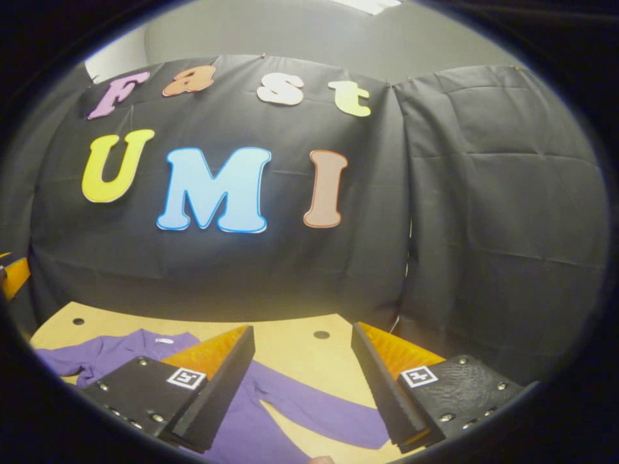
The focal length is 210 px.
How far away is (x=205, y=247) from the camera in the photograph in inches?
21.68

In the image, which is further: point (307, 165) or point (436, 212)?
point (307, 165)

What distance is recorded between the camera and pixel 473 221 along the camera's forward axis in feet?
1.407

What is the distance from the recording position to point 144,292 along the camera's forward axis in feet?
1.550

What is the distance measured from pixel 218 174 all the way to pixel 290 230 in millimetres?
294

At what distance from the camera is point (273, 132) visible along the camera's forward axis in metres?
0.582

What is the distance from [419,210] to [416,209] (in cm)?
1.5

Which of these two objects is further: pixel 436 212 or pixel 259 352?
pixel 436 212

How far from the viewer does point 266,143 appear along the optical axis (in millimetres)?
579

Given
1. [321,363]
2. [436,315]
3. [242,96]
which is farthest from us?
[242,96]

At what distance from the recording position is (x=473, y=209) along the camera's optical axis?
43.1 centimetres

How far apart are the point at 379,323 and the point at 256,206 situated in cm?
63.4

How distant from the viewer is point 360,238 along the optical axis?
667 millimetres

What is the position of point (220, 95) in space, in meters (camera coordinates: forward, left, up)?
(0.518, 0.302, 0.540)

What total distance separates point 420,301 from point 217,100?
3.237 feet

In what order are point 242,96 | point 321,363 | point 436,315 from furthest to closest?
point 242,96 > point 436,315 > point 321,363

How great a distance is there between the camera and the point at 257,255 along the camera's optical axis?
616 millimetres

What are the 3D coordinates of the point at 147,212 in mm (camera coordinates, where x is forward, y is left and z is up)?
(476, 478, 71)

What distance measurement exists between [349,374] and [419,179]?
24.88 inches

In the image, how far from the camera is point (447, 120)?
476mm

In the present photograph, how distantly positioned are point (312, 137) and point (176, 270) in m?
0.643

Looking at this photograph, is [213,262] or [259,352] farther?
[213,262]

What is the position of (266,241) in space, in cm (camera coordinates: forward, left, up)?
(62.3, 13.1, -3.4)
